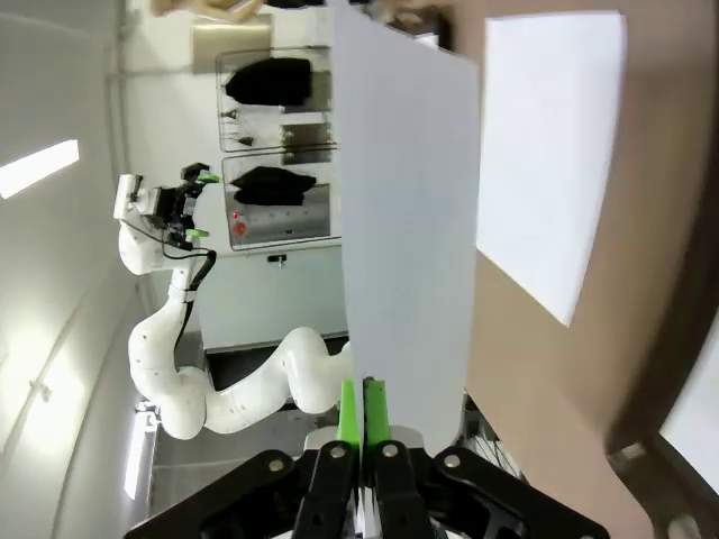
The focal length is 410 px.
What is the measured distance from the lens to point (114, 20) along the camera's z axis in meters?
3.017

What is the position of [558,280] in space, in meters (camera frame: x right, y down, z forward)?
(0.195, -0.003, 0.371)

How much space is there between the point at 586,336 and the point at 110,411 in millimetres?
3585

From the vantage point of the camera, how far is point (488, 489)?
0.086 m

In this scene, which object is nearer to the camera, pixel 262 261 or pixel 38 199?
pixel 38 199

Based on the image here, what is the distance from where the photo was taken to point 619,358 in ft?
0.971

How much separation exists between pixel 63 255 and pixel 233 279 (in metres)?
2.340

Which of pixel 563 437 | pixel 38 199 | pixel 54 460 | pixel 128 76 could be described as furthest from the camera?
pixel 128 76

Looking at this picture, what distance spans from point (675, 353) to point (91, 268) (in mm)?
3773

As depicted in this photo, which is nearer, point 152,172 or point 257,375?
point 257,375

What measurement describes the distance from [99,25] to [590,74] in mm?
4326

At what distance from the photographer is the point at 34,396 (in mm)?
1787

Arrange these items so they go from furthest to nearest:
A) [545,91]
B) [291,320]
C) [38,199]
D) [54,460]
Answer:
[291,320] → [38,199] → [54,460] → [545,91]

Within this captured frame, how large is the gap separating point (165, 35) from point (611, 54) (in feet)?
14.686

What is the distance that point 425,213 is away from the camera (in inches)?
5.82

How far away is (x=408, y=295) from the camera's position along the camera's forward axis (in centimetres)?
15.3

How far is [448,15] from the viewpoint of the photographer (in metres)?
0.483

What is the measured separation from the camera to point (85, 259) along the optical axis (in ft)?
9.426

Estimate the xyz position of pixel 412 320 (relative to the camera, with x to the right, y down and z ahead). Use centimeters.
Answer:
(2.0, 1.5, 15.8)

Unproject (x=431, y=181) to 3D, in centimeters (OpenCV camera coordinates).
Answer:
(2.6, -3.8, 14.6)

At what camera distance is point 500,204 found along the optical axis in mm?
457

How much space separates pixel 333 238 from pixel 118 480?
3506 mm

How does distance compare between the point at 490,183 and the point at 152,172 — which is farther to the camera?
the point at 152,172
